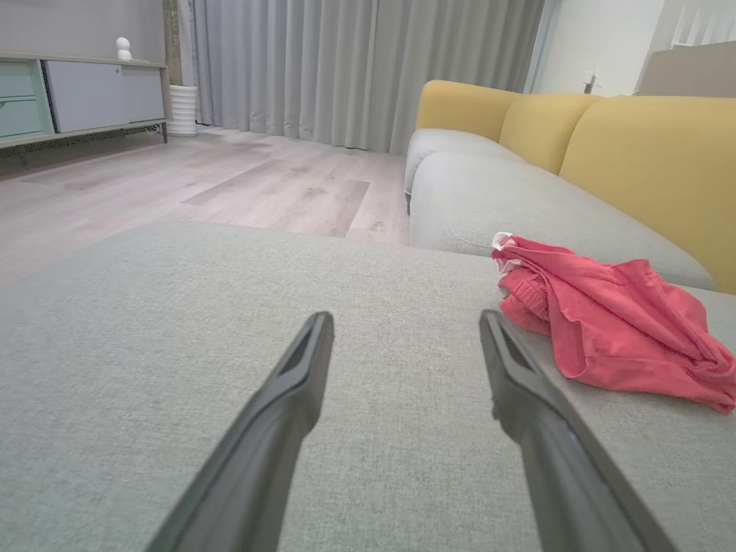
Input: How far into the scene is the low cabinet near column 29, row 92, counting from the camera? (in centimeters)
Output: 172.7
Input: Can you measure the low cabinet near column 29, row 92 to pixel column 54, row 366? (in centimeters)
Output: 213.6
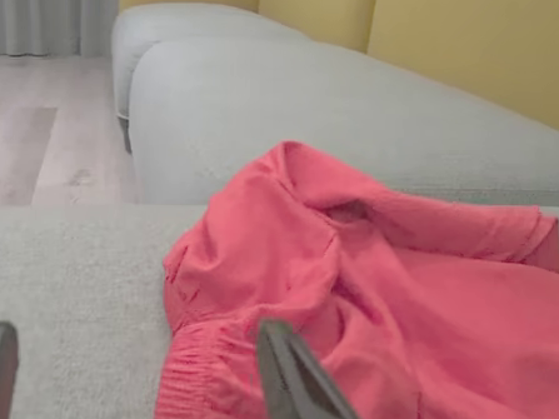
Input: How far into the scene is the garment near column 420, row 338, counting from the camera? (in centimeters)
Output: 28.8
Input: Can you measure pixel column 287, row 160 to pixel column 483, row 91? (in centimeters)
Output: 98.1
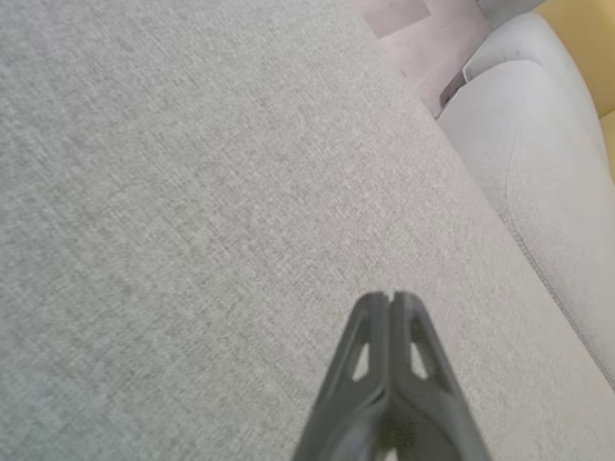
Input: How far into the scene is pixel column 465, row 262, counting from the camera? (in centimeters)
Output: 30.0
Input: Can you measure pixel column 151, row 50 to pixel column 46, row 76? (in centimeters)
Output: 4.3
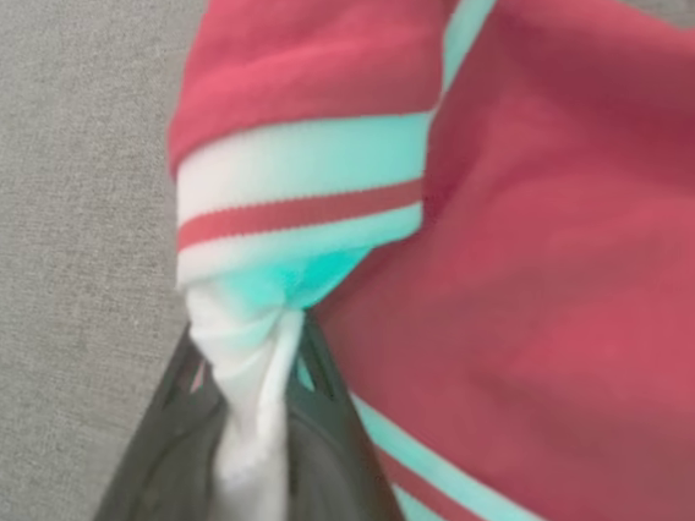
Input: How far into the scene is the red garment near column 683, row 243, counting from the camera? (in centimeters)
Output: 11.1
Input: Can you measure pixel column 255, row 262 to pixel column 581, row 89? (in centimeters)
Output: 7.3
